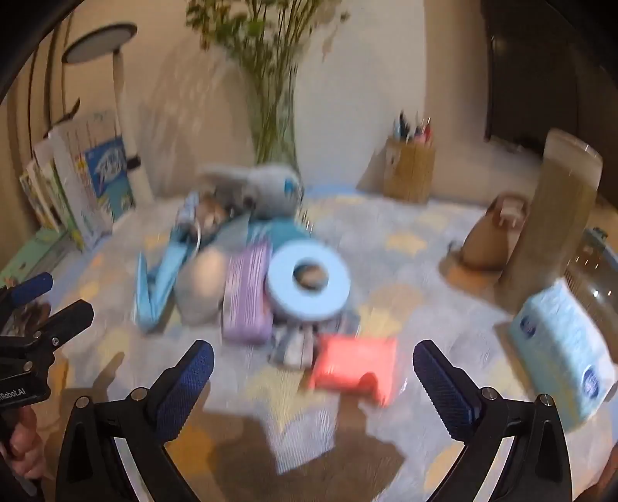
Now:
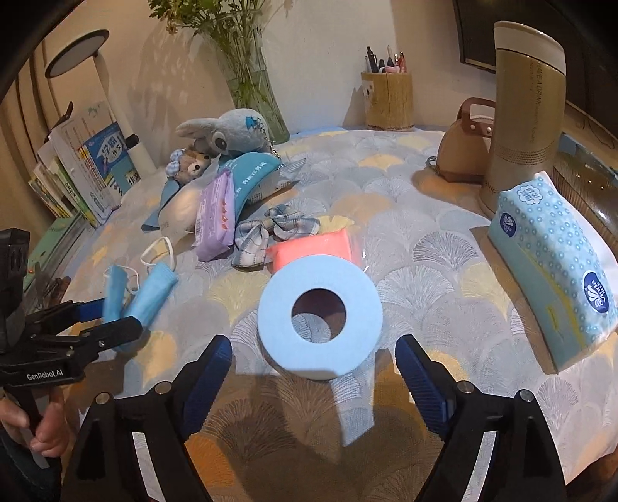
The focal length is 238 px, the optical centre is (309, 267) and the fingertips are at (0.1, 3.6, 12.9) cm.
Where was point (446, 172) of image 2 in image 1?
[470, 263]
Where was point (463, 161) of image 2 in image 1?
[487, 254]
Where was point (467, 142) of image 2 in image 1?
[494, 237]
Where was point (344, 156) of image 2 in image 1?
[368, 231]
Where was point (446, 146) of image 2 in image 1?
[474, 238]
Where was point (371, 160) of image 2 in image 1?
[397, 241]
